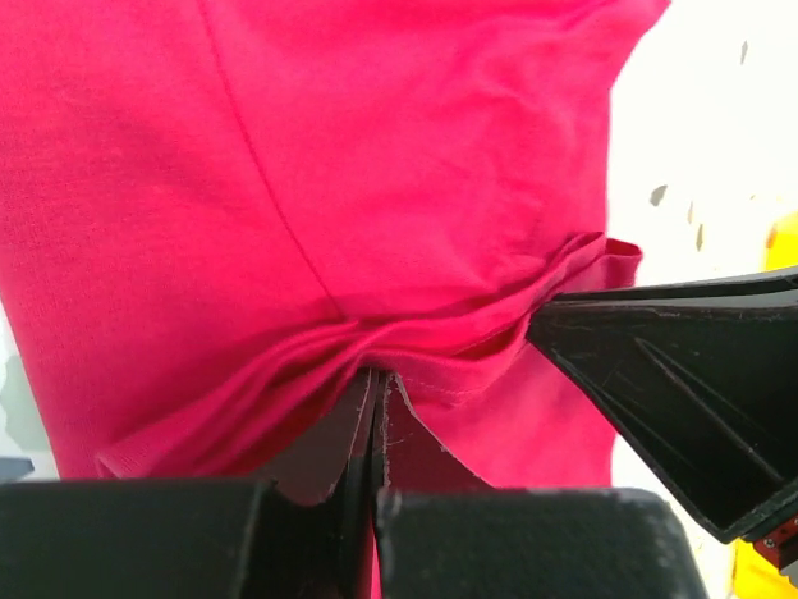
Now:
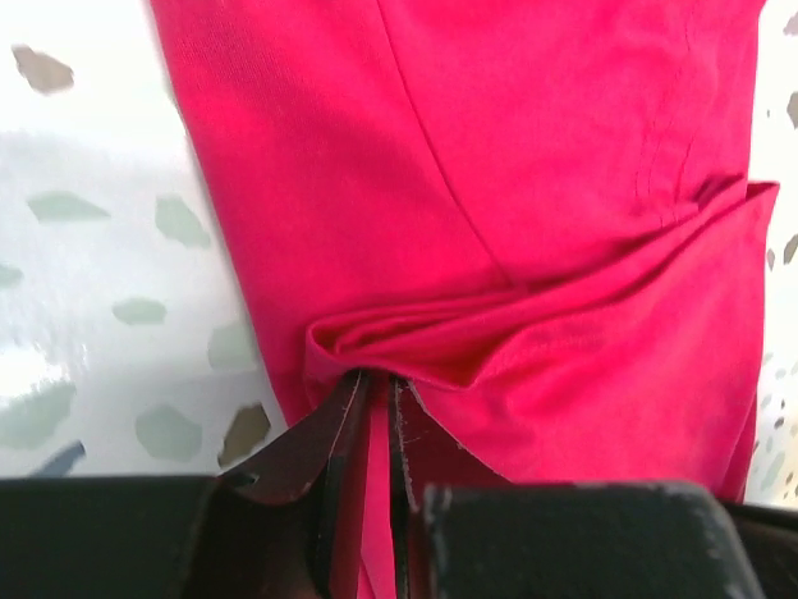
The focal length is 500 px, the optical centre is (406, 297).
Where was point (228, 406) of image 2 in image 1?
out of view
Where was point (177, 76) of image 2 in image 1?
out of view
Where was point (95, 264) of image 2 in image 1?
out of view
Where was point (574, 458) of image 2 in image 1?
out of view
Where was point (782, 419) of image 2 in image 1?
hidden
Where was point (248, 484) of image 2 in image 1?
on the gripper
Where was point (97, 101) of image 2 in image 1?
out of view
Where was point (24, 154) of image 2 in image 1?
out of view
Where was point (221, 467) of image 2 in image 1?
on the gripper
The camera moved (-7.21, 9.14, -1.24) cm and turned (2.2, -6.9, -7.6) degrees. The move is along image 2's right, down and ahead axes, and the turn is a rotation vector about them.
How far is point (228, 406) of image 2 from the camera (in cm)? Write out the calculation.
Same point in image 1: out of view, so can't triangulate
Depth: about 14.0 cm
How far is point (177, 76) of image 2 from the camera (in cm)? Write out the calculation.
Same point in image 1: out of view, so can't triangulate
Depth: about 11.7 cm
